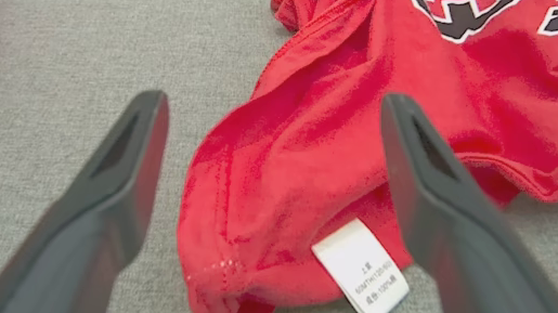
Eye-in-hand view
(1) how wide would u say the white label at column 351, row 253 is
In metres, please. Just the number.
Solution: 0.032
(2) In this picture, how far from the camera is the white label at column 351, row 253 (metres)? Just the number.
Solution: 0.190
